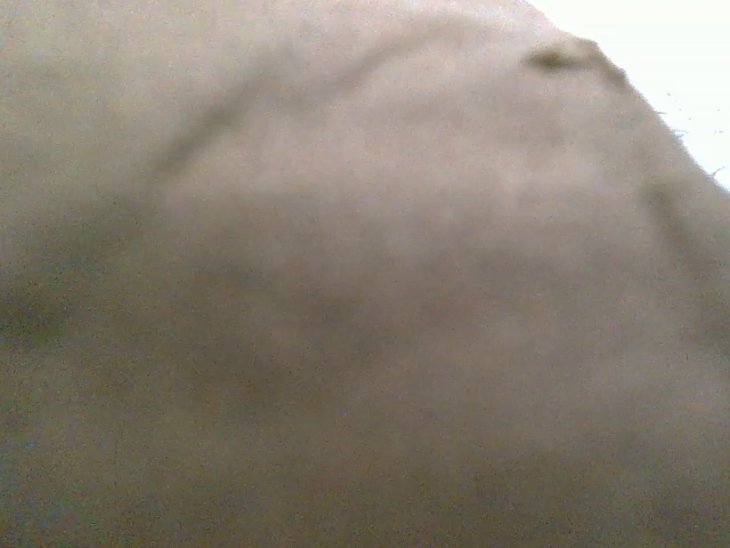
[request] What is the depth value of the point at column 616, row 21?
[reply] 0.181 m
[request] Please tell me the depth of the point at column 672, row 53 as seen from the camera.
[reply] 0.185 m
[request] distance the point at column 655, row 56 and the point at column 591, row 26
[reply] 0.031 m
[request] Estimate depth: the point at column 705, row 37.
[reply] 0.188 m
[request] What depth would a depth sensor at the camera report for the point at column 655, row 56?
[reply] 0.184 m
